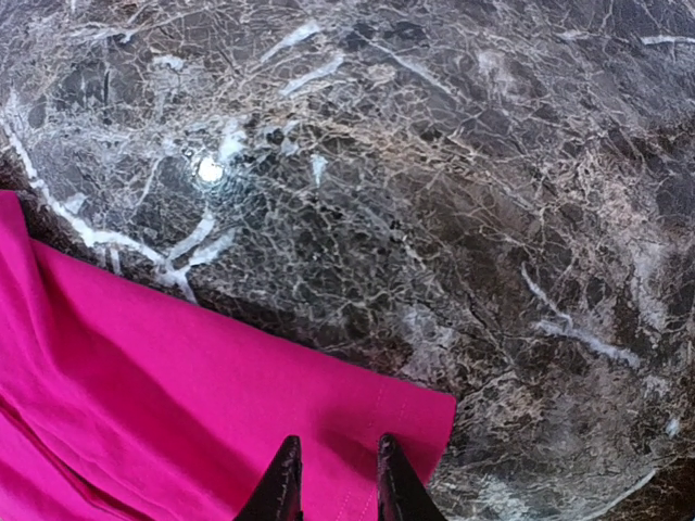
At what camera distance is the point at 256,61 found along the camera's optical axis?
0.368 ft

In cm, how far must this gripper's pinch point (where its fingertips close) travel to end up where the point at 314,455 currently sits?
1.7

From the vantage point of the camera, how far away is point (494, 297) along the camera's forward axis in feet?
0.344

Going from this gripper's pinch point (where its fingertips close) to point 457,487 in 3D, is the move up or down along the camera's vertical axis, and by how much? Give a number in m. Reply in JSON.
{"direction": "down", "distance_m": 0.027}

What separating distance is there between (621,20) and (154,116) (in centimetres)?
18.2

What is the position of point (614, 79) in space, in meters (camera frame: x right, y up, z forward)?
(0.097, 0.064, 0.095)

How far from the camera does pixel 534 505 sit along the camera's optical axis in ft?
0.341

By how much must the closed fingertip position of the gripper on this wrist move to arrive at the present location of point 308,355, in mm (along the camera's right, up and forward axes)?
(-9, 24, 12)

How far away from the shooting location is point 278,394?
0.350ft

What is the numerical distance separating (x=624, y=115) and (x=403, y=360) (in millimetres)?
114

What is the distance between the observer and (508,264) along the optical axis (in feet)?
0.340

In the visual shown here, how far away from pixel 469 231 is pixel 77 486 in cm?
19.8

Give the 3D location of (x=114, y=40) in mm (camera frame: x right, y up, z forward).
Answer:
(-96, 95, 121)

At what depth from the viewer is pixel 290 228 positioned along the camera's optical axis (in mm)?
113

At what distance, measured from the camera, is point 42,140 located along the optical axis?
0.421ft

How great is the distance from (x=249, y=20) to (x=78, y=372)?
0.143m

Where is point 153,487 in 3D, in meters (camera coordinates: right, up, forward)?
(-0.073, -0.089, 0.116)

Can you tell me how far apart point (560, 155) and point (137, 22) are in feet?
0.558

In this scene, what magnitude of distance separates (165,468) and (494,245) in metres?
0.135

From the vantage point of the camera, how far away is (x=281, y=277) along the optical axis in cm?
11.4

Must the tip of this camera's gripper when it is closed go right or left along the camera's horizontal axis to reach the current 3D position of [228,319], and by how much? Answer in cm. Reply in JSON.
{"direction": "left", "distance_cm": 3.4}

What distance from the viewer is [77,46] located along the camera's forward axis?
0.408 feet
